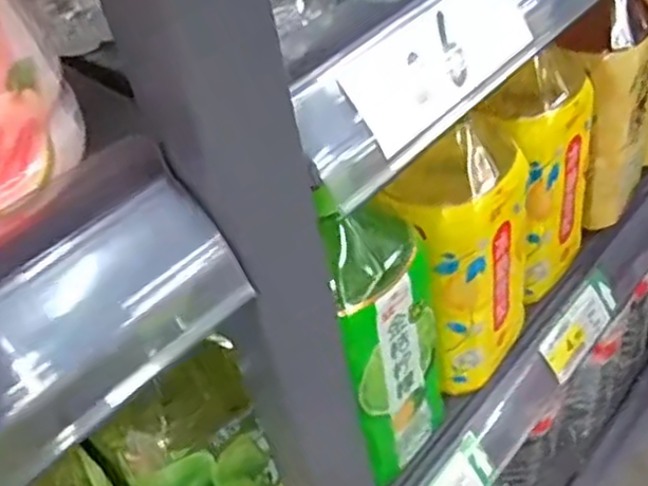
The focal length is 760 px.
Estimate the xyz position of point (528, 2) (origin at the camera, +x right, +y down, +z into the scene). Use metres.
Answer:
(0.083, -0.098, 0.302)

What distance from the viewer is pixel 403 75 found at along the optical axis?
26.8 cm

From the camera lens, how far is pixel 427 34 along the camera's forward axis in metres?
0.275

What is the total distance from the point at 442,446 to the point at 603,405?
16.87 inches

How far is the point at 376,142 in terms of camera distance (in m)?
0.257

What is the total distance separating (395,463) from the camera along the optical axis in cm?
43.6

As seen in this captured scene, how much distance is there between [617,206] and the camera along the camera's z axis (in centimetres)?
55.7

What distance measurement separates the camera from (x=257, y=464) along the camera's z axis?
36.0 centimetres

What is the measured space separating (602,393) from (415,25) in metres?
0.644

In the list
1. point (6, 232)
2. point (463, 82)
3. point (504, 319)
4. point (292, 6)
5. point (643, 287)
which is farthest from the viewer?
point (643, 287)

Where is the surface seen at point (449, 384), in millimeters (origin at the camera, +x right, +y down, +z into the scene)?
(79, 89, 470)

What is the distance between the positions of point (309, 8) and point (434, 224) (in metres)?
0.169

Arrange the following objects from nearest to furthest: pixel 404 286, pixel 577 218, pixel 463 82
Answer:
pixel 463 82 → pixel 404 286 → pixel 577 218

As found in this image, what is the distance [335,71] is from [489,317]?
0.249 metres

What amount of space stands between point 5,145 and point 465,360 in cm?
33.4

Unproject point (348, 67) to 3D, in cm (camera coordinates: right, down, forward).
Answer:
(0.9, -5.9, 25.5)

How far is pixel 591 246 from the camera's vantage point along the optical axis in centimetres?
55.7

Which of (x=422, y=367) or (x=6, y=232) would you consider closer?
(x=6, y=232)

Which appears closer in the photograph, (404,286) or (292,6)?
(292,6)

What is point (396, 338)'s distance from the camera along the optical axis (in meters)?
0.389

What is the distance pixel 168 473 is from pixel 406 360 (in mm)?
138

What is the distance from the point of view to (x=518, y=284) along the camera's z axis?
0.472 m

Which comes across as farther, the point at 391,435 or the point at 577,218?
the point at 577,218
